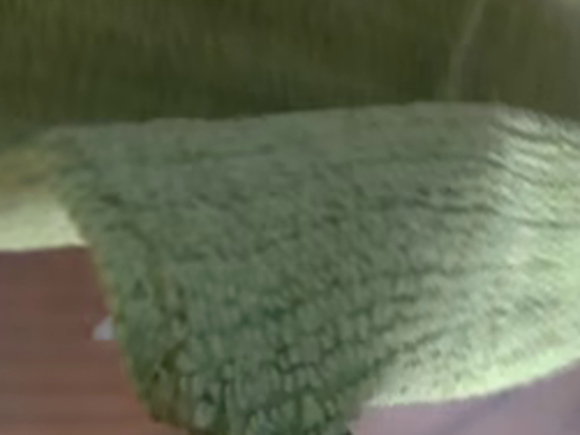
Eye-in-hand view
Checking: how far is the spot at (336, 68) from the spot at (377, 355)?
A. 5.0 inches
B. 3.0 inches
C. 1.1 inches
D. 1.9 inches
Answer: A
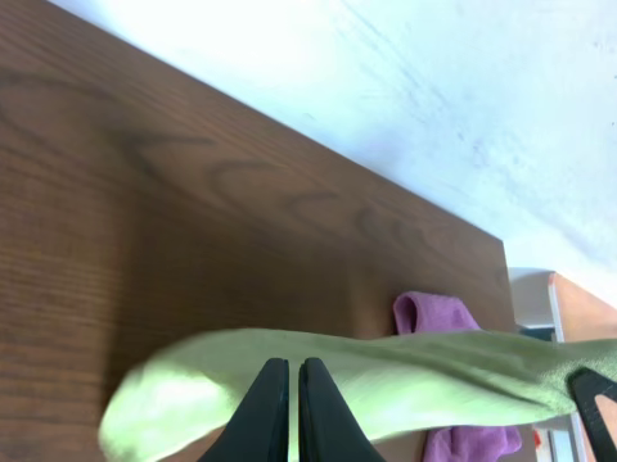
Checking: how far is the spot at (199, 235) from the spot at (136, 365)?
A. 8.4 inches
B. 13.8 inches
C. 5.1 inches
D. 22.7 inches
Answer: C
